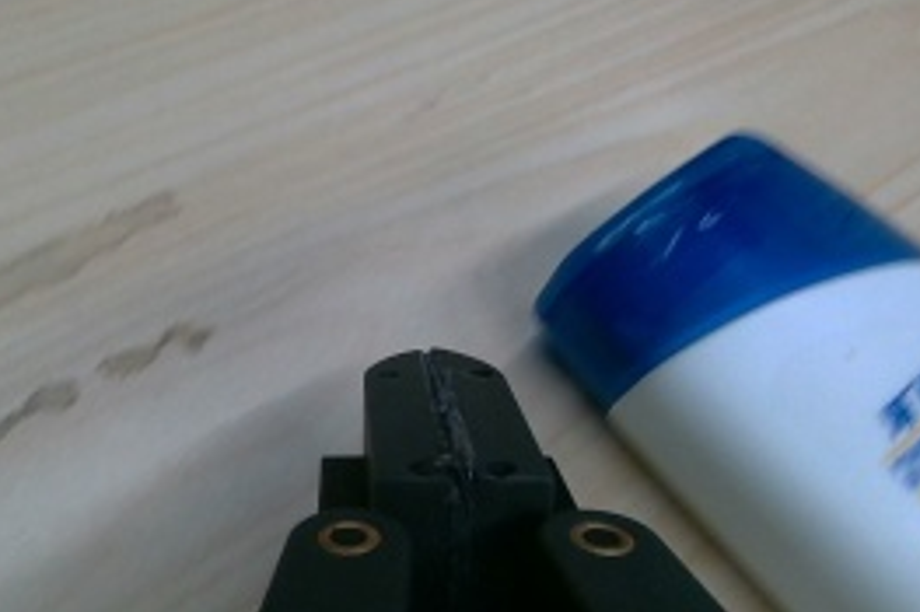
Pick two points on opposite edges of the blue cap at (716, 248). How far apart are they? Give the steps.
True span ~ 5.1 cm
Opposite edges: (547, 328), (838, 192)
Span in pixels = sqrt((838 - 547)**2 + (328 - 192)**2) = 321 px
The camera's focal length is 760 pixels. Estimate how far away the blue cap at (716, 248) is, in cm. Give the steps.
Distance from the camera = focal length * true span / span in pixels = 760 * 5.1 / 321 = 12.1 cm
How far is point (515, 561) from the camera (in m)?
0.078
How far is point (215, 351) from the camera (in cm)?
12.8
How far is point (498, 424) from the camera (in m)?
0.087
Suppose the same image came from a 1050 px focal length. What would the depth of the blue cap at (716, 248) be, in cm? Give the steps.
Distance from the camera = focal length * true span / span in pixels = 1050 * 5.1 / 321 = 16.7 cm
